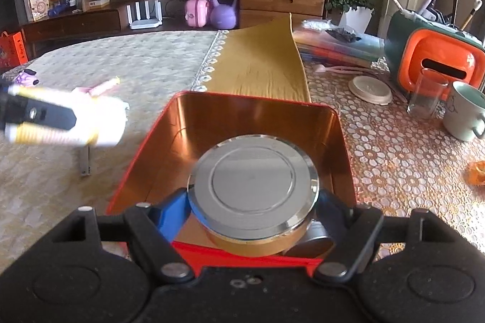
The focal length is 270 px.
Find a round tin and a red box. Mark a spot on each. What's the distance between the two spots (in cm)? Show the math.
Round tin: pixel (254, 184), depth ≈ 12.8 cm
Red box: pixel (257, 116), depth ≈ 30.3 cm
Difference across the image ≈ 4.2 cm
Depth difference = 30.3 − 12.8 = 17.5 cm
Total distance = √(difference across the image² + depth difference²) = √(4.2² + 17.5²) = 18.0 cm
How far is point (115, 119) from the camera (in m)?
0.19
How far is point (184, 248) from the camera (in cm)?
15.2
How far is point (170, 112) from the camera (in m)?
0.28
